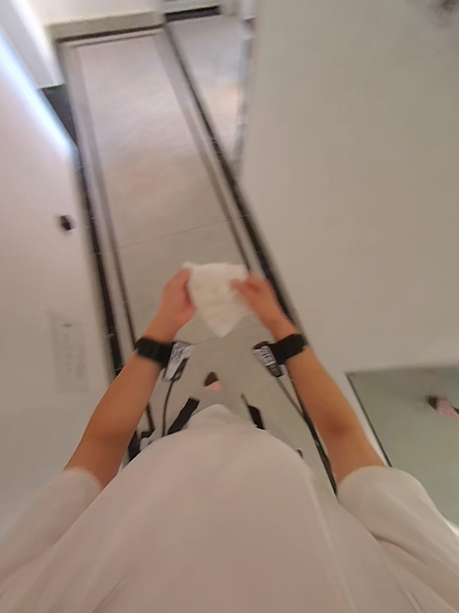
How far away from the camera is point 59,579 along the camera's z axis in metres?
0.169

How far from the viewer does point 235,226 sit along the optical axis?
169.0cm

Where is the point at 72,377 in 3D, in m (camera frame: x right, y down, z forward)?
(-0.611, 0.278, 0.917)

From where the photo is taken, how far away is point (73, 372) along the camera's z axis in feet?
3.146

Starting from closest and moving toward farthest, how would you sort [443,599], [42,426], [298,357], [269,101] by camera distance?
[443,599] < [298,357] < [42,426] < [269,101]

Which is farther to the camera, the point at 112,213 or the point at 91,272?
the point at 112,213

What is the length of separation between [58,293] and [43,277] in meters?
0.096

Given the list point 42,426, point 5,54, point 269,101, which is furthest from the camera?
point 5,54

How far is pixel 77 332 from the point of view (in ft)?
3.550

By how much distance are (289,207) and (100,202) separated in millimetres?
1384

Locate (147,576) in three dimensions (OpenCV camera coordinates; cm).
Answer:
(-5.9, 19.2, 16.8)

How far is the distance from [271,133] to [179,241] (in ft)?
2.818

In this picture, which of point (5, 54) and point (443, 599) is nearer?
point (443, 599)

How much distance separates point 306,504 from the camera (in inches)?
8.33

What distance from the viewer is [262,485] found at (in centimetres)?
23.8

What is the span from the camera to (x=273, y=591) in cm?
16.0

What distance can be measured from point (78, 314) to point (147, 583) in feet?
3.960

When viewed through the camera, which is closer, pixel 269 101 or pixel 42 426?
pixel 42 426

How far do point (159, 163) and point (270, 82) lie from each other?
119.7 cm

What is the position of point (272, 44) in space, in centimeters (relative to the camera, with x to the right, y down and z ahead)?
(17.4, -106.7, 95.9)

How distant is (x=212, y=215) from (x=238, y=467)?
67.26 inches

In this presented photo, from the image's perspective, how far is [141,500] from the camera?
0.226 metres

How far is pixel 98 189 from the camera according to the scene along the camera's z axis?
180.8 centimetres
